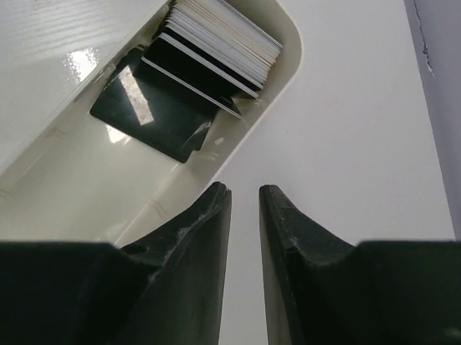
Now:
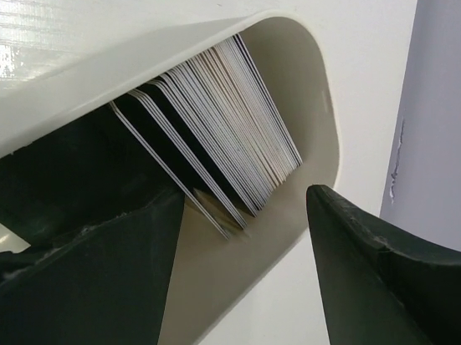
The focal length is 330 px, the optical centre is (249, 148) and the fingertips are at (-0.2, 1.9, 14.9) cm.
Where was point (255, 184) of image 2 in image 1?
[253, 68]
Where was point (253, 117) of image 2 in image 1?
[232, 27]
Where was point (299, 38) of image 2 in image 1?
out of view
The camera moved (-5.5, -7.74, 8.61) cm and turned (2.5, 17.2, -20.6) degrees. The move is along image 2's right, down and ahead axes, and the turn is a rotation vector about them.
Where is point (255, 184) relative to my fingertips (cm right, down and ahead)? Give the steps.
In image 1: (253, 68)
Lens distortion: small
Without the rotation = (253, 68) rotated by (-2.5, -17.2, 20.6) degrees = (180, 69)
Disparity in y = 69 - 184 = -115 px
Pixels from centre = 69 - 148 = -79 px
Depth = (focal length * move down - pixels from centre * move ahead) / disparity = (330 * (-7.74) - (-79) * 8.61) / (-115) = (-2554.2 - (-680.19)) / (-115) = -1874.01 / (-115) = 16.3 cm
Right of the camera = (x - centre x) * depth / focal length = (255 - 249) * 16.3 / 330 = 0.3 cm
Down from the camera = (y - centre y) * depth / focal length = (184 - 148) * 16.3 / 330 = 1.8 cm
From the fingertips = (right, down, depth) - fingertips = (0.3, 1.8, 16.3) - (-0.2, 1.9, 14.9) = (0.5, -0.1, 1.4) cm
Between the fingers? maybe
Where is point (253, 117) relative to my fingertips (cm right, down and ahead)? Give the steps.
In image 1: (232, 27)
Lens distortion: small
Without the rotation = (232, 27) rotated by (-2.5, -17.2, 20.6) degrees = (175, 22)
Disparity in y = 22 - 117 = -95 px
Pixels from centre = 22 - 148 = -126 px
Depth = (focal length * move down - pixels from centre * move ahead) / disparity = (330 * (-7.74) - (-126) * 8.61) / (-95) = (-2554.2 - (-1084.86)) / (-95) = -1469.34 / (-95) = 15.5 cm
Right of the camera = (x - centre x) * depth / focal length = (253 - 249) * 15.5 / 330 = 0.2 cm
Down from the camera = (y - centre y) * depth / focal length = (117 - 148) * 15.5 / 330 = -1.5 cm
From the fingertips = (right, down, depth) - fingertips = (0.2, -1.5, 15.5) - (-0.2, 1.9, 14.9) = (0.4, -3.4, 0.6) cm
Between the fingers? no
